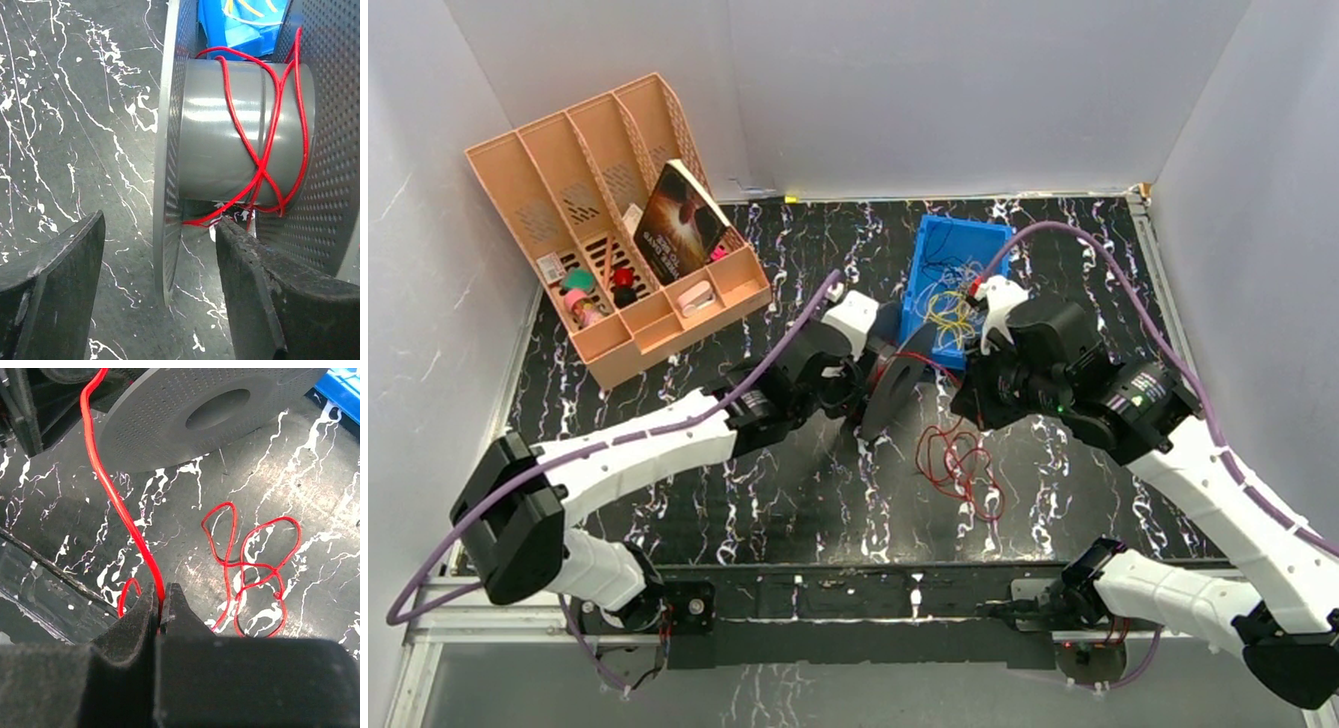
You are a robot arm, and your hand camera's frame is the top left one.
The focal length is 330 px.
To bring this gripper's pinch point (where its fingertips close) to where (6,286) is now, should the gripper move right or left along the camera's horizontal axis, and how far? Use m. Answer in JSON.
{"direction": "left", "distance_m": 0.026}

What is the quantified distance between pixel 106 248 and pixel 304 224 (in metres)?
0.189

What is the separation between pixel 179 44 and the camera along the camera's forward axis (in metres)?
0.112

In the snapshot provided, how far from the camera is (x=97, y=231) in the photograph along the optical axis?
13.0cm

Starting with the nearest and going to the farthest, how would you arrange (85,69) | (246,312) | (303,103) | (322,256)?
(246,312) < (322,256) < (303,103) < (85,69)

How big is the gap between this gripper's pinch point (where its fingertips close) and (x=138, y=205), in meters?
0.145

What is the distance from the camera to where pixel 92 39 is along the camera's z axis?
31.2 centimetres

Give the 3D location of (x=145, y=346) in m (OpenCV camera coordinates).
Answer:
(-0.030, 0.144, 0.277)

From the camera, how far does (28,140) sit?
303mm

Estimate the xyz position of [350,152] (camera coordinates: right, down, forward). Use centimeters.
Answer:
(5.5, -0.9, 10.7)

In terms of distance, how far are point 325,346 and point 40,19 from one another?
363 mm

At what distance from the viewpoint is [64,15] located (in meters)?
0.317

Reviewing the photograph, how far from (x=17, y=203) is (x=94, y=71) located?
5.75 inches

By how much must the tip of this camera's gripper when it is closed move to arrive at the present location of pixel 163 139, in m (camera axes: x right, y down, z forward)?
(0.005, -0.032, -0.047)

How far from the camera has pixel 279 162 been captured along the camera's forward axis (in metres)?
0.153

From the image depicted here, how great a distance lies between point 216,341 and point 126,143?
190mm

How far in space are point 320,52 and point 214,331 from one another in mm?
228

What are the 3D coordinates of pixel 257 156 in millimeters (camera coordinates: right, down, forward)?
(36, -11, 152)

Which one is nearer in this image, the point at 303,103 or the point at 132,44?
the point at 303,103

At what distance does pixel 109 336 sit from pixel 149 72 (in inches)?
9.52

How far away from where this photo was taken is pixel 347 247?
0.103 metres

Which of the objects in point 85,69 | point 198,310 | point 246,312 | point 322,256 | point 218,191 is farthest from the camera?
point 85,69

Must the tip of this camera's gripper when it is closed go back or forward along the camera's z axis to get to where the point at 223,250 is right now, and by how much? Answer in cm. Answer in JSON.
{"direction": "back", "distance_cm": 1.9}

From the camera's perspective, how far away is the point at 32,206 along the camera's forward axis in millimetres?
296

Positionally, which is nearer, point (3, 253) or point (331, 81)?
point (331, 81)

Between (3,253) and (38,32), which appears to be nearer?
(3,253)

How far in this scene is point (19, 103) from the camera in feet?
1.011
